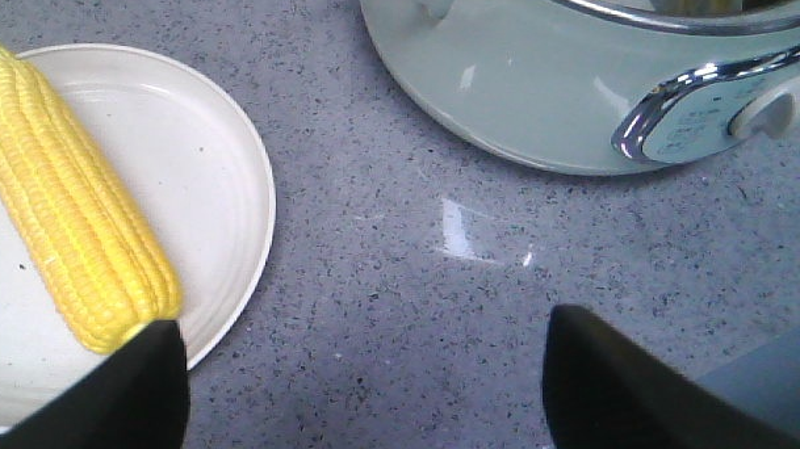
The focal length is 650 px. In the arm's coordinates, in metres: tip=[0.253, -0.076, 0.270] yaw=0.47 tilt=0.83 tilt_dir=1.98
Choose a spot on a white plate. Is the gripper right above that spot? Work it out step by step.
White plate: at (185, 147)
Spot straight below the gripper: (331, 442)
Offset right in the picture ~ -0.082 m
Offset up in the picture ~ 0.147 m
Picture right, in the arm's axes = (cos(yaw), sin(yaw)) = (cos(0.47), sin(0.47)) = (0.892, 0.453)
Picture up, in the arm's axes = (-sin(yaw), cos(yaw)) = (-0.453, 0.892)
Move = offset right * picture right + offset up * picture up = -0.082 * (0.892, 0.453) + 0.147 * (-0.453, 0.892) = (-0.140, 0.094) m
Goal = tip + move = (0.253, -0.076) + (-0.140, 0.094) = (0.113, 0.018) m
Distance to move = sqrt((-0.140)**2 + 0.094**2) = 0.169 m
Lined up (within 0.02 m)? 0.169 >= 0.02, so no
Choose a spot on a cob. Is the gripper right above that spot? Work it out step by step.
Cob: at (109, 277)
Spot straight below the gripper: (331, 442)
Offset right in the picture ~ -0.096 m
Offset up in the picture ~ 0.060 m
Picture right, in the arm's axes = (cos(yaw), sin(yaw)) = (cos(0.47), sin(0.47)) = (0.892, 0.453)
Picture up, in the arm's axes = (-sin(yaw), cos(yaw)) = (-0.453, 0.892)
Move = offset right * picture right + offset up * picture up = -0.096 * (0.892, 0.453) + 0.060 * (-0.453, 0.892) = (-0.113, 0.010) m
Goal = tip + move = (0.253, -0.076) + (-0.113, 0.010) = (0.140, -0.066) m
Distance to move = sqrt((-0.113)**2 + 0.010**2) = 0.113 m
Lined up (within 0.02 m)? 0.113 >= 0.02, so no
